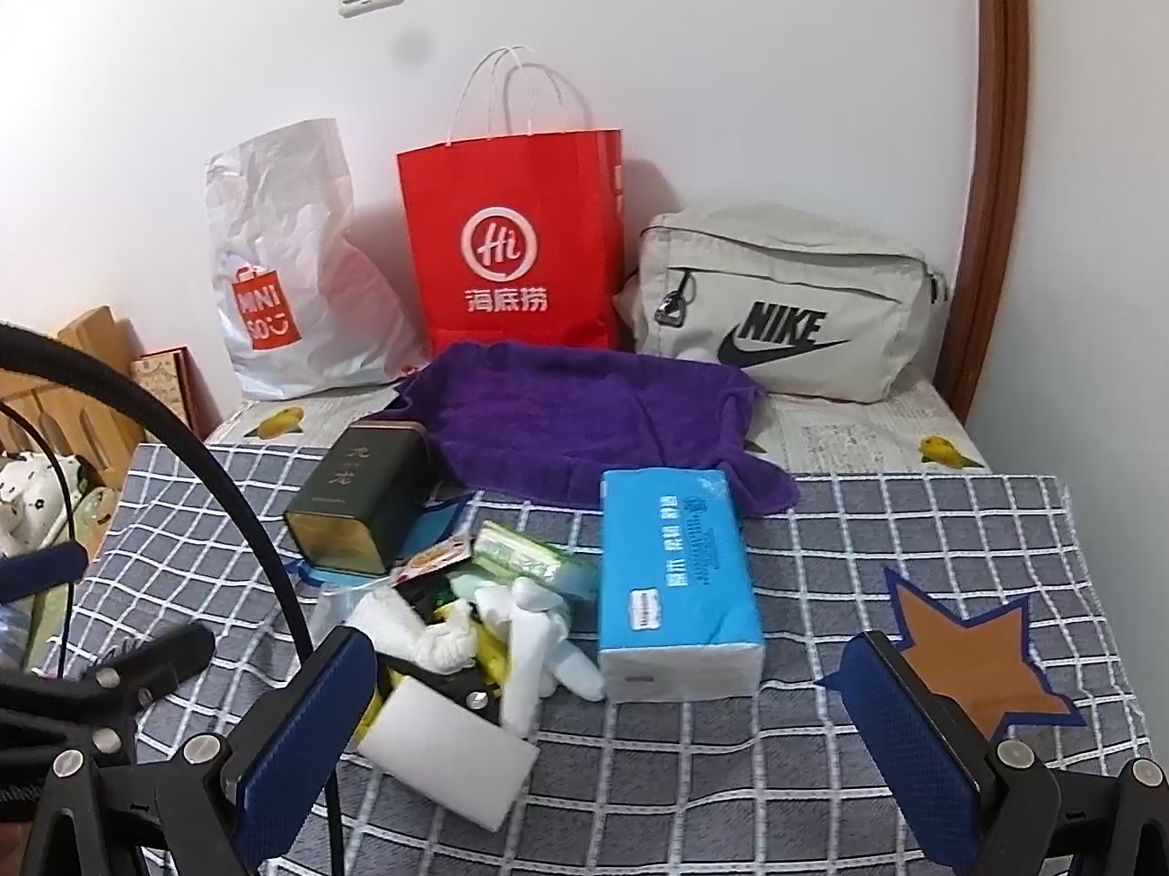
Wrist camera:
Which is further off, the white sponge block at 450,748 or the purple towel at 580,421?
=> purple towel
What gripper opening do I need for the blue pack at 674,582 in centimeters? Roughly is fine.
=> 9
How much is the distance from the blue pack at 674,582 to the grey pouch at 786,304 in centimeters? Roughly is fine.
=> 36
